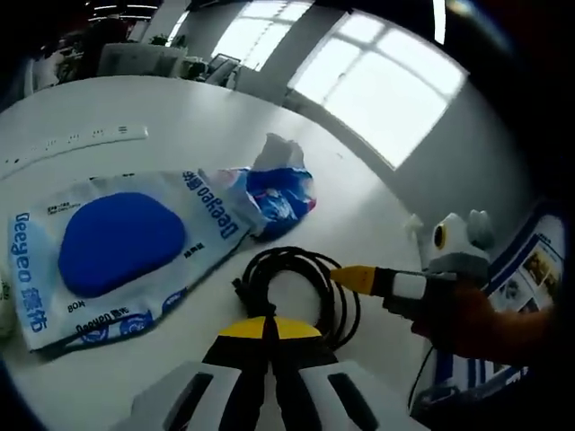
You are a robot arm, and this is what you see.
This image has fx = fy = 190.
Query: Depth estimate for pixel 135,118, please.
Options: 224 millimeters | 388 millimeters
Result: 224 millimeters
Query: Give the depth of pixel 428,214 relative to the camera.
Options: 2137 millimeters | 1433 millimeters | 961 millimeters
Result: 1433 millimeters
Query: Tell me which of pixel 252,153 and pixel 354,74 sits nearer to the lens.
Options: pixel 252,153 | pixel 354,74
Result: pixel 252,153
